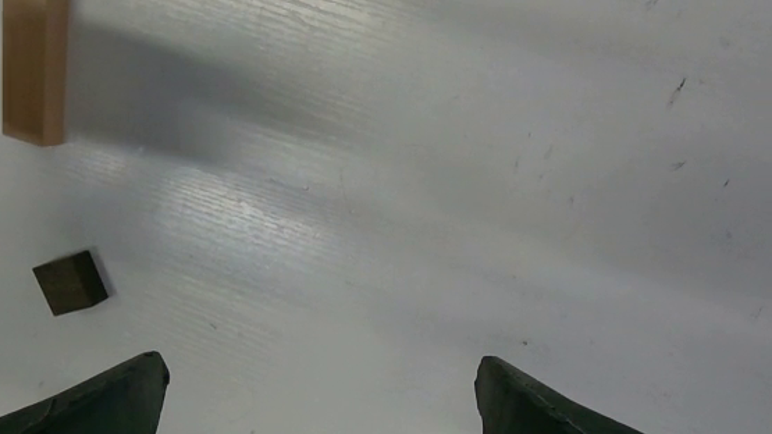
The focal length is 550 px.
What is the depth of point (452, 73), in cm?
23.2
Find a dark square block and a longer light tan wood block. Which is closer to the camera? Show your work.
Dark square block: at (71, 285), depth ≈ 30.1 cm
Longer light tan wood block: at (35, 7), depth ≈ 25.1 cm
Compare the depths: 25.1 < 30.1
Answer: longer light tan wood block
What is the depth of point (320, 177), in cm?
26.1
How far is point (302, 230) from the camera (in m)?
0.272
